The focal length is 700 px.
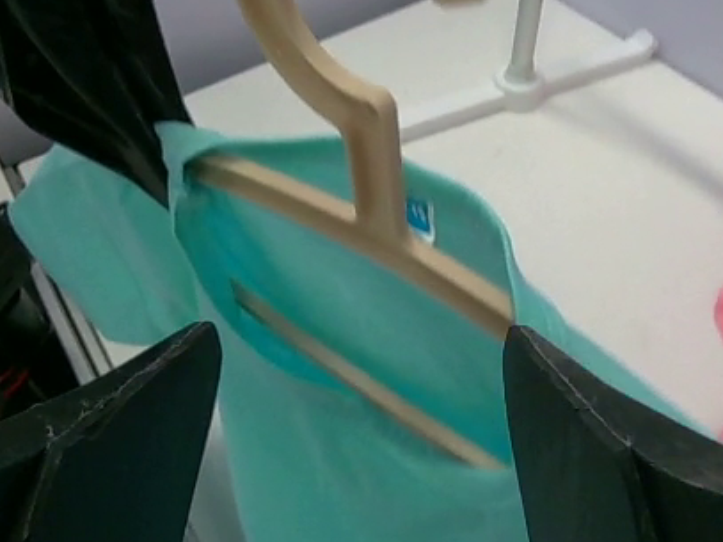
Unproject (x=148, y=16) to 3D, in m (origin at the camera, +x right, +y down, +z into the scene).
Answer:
(-0.076, -0.091, 0.249)

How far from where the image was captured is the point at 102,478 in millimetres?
90

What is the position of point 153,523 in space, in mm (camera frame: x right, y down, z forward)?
(-32, 39, 110)

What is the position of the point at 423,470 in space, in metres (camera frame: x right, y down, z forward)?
(0.024, 0.075, 0.266)

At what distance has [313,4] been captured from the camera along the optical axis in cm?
90.6

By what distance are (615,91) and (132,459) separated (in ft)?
2.605

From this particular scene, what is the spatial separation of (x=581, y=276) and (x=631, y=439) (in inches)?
22.28

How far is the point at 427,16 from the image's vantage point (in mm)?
908

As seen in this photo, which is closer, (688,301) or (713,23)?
(688,301)

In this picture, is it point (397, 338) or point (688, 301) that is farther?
point (688, 301)

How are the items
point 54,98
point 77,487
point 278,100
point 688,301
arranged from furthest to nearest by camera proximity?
1. point 278,100
2. point 688,301
3. point 54,98
4. point 77,487

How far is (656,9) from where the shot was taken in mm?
792

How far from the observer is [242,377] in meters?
0.302

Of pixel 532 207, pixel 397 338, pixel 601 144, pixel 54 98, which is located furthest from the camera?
pixel 601 144

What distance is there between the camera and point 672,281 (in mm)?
615

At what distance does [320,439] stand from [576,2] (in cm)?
79.0

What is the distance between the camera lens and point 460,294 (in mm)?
197

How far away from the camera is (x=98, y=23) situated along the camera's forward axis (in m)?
0.241

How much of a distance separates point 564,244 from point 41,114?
0.495 m

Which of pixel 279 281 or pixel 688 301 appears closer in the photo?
pixel 279 281

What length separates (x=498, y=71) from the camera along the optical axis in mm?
780

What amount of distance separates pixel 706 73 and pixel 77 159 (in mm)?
703

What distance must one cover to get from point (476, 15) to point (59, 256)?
2.218ft
